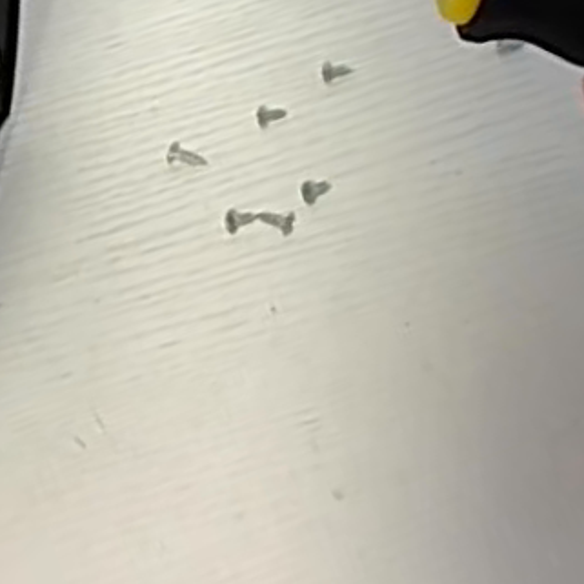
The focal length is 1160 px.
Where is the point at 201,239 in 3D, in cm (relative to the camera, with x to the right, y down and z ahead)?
(-3.0, -1.7, 37.8)

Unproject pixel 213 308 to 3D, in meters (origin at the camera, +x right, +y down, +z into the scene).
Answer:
(-0.025, 0.005, 0.366)

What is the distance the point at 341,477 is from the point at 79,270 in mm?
107

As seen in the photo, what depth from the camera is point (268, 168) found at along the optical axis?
0.39 meters

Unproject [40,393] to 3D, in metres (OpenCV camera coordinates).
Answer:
(-0.077, 0.031, 0.353)

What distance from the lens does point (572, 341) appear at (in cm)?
36.4

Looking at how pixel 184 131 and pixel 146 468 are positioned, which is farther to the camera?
pixel 184 131

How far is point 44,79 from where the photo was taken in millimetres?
405

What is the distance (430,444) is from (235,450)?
0.192 ft

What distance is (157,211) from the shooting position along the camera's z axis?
38.2 centimetres

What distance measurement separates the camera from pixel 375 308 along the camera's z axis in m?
0.37

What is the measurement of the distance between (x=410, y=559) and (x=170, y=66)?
0.623 ft

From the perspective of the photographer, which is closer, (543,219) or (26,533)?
(26,533)

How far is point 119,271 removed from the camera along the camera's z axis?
37.3 centimetres

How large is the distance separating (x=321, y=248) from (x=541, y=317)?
0.07 meters

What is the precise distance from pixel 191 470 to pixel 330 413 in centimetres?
4.5

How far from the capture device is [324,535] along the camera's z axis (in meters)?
0.34

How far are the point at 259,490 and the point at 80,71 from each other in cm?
16.5

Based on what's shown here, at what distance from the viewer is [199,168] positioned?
38.9 centimetres

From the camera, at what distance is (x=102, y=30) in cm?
41.5

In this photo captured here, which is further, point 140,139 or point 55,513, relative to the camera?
point 140,139
